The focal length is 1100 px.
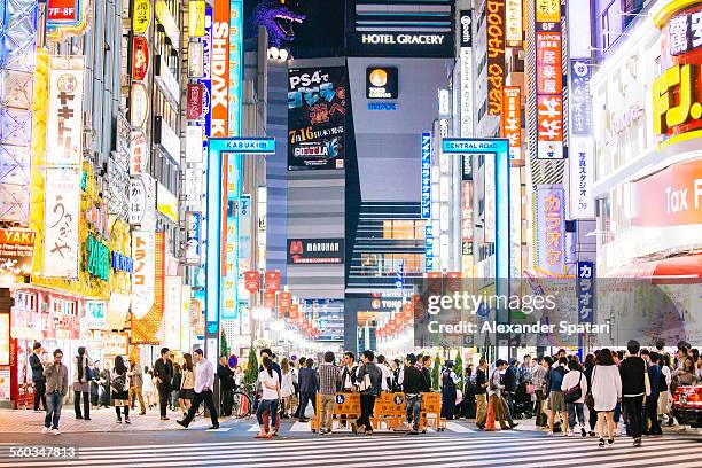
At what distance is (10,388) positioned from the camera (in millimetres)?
29984

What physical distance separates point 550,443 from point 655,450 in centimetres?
259

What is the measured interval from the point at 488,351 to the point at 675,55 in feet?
29.4

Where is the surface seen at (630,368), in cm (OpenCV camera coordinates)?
(476, 230, 1880)

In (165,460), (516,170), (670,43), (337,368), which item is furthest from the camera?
(516,170)

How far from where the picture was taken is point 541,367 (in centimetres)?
2633

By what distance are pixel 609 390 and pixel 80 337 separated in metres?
23.7

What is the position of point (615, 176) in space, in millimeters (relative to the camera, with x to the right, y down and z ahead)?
(8374, -1835, 34906)

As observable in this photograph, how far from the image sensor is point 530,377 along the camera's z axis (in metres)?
28.9

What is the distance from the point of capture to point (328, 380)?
22453mm

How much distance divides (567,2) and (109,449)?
27340 millimetres

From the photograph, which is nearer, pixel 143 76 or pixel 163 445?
pixel 163 445

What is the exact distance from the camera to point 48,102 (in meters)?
30.1

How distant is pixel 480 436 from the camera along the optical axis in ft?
73.9

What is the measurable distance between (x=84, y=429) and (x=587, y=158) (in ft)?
69.6

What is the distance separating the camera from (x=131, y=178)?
1679 inches

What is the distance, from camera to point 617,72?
3497 cm

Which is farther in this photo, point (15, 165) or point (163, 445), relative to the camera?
point (15, 165)

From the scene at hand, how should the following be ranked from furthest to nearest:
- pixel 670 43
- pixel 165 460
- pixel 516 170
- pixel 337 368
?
pixel 516 170 → pixel 670 43 → pixel 337 368 → pixel 165 460

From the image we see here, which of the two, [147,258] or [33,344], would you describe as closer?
[33,344]

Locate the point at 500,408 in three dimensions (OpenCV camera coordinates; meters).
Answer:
(3.41, 3.99, 25.14)

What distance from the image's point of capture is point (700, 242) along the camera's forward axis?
90.6ft

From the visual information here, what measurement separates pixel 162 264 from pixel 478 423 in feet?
69.8
